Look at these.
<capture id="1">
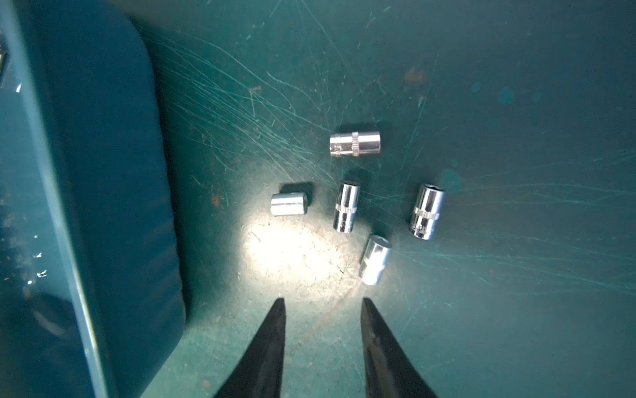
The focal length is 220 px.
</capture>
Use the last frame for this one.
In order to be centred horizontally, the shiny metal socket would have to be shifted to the left.
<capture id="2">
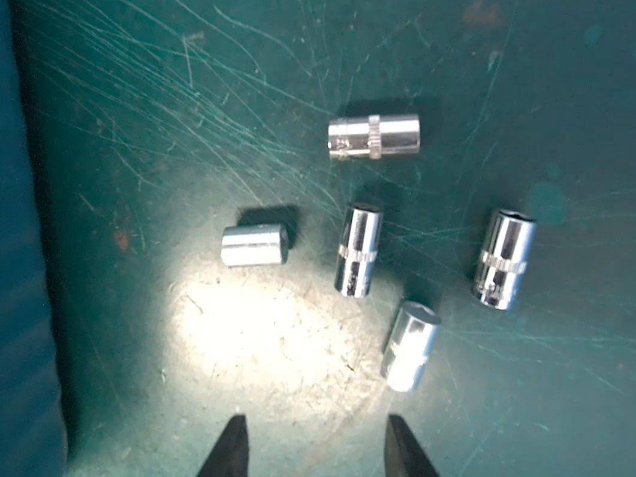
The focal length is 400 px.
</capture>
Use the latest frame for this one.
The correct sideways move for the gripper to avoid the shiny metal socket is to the left.
